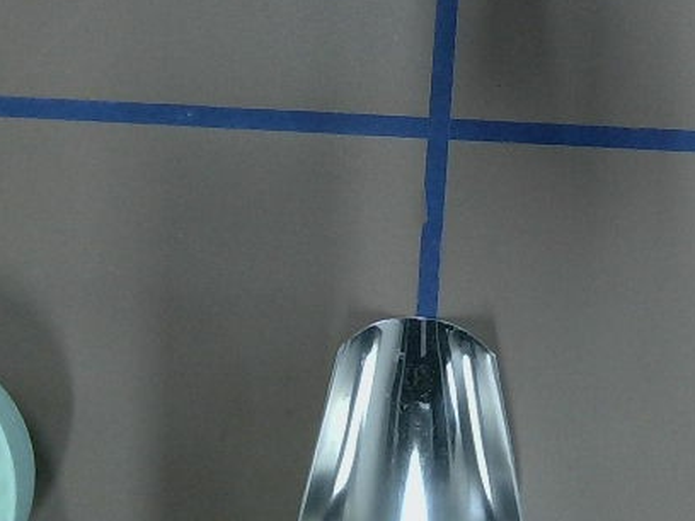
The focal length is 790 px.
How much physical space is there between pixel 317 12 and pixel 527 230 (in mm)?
144

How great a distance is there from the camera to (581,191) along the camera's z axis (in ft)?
1.19

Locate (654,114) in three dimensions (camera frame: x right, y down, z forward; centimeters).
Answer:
(14.3, -6.8, 36.0)

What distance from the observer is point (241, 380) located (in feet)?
1.25

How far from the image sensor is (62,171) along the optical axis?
0.39 meters

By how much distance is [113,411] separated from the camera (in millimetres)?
390

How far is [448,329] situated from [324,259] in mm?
68

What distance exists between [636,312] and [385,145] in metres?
0.14

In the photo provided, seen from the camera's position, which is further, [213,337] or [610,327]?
[213,337]

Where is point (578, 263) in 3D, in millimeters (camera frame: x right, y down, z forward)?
(108, 1, 363)

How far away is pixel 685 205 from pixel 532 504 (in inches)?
6.24

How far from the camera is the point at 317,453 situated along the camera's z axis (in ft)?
1.15

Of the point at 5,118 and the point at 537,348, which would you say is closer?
the point at 537,348

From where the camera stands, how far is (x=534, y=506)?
1.199 ft

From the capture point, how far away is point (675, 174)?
14.10 inches

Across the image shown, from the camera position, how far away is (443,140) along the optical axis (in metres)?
0.37

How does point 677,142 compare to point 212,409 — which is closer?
point 677,142

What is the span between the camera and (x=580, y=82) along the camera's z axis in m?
0.36

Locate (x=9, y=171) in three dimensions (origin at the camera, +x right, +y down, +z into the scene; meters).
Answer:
(-0.163, -0.043, 0.397)

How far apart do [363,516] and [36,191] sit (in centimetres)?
22.0
